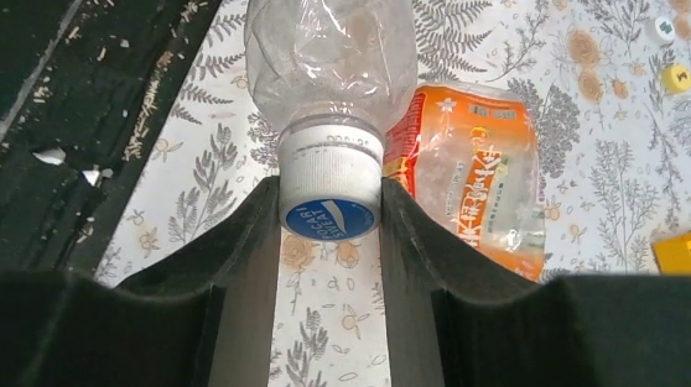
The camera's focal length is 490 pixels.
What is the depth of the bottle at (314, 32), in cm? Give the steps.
Physical size ≈ 5.8 cm
Edge pixels: (245, 37), (413, 27)
Size in the image = sqrt((413 - 245)^2 + (37 - 27)^2) = 168 px
Distance = focal length * physical size / size in the image = 490 * 5.8 / 168 = 16.9 cm
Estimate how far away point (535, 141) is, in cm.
35.0
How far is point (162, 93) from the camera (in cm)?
35.4
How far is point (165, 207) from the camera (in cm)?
32.1
